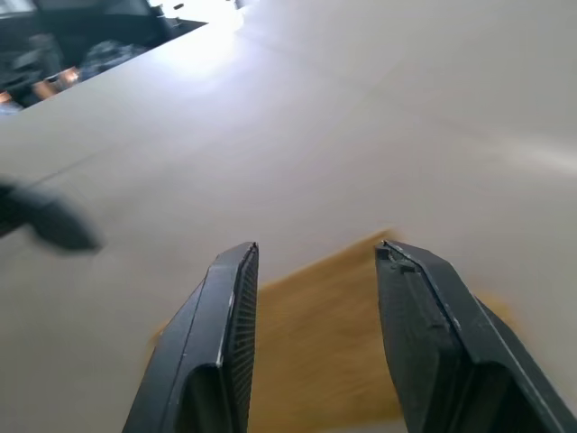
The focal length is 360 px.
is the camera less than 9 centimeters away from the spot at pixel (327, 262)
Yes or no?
No.

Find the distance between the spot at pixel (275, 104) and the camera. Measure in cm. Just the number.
33.0

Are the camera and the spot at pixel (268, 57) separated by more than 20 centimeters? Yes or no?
Yes.

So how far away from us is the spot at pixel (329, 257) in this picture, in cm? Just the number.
18.6

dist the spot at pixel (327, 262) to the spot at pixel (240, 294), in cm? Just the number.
11.7

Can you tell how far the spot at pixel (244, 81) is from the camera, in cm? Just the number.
38.7

